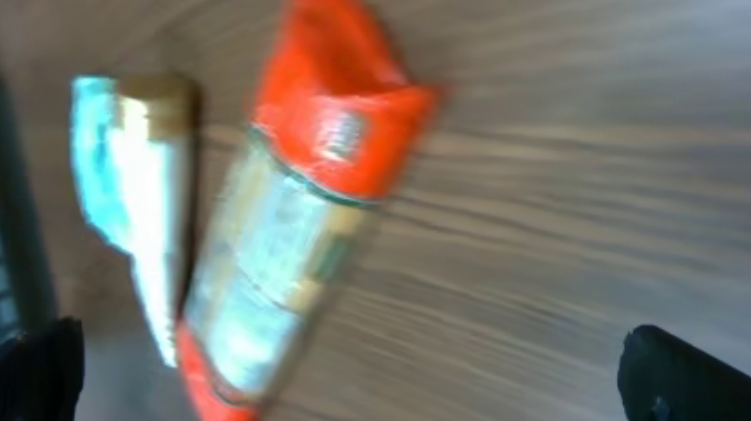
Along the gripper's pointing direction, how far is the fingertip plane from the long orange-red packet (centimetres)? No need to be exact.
15
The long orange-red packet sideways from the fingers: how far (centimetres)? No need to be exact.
left: 3
